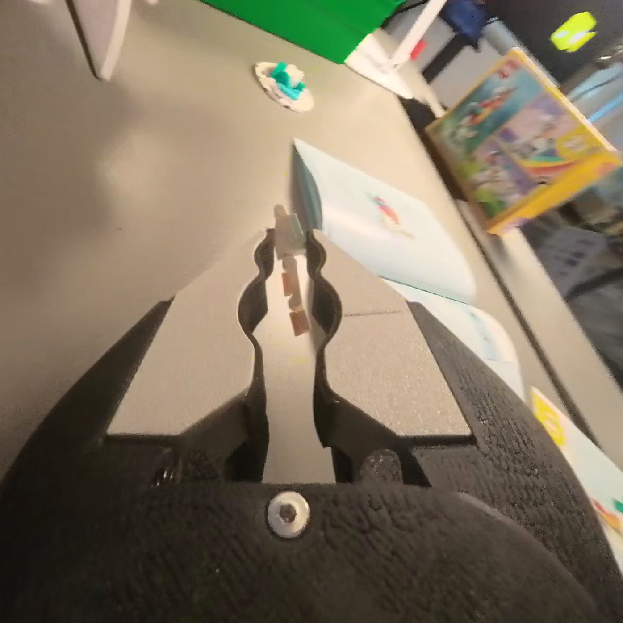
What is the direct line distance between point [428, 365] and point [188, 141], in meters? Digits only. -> 0.207
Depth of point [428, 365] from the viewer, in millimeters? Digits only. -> 81
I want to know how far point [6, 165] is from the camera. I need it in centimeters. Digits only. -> 14.1
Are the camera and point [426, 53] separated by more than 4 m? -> No
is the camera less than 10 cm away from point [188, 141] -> No
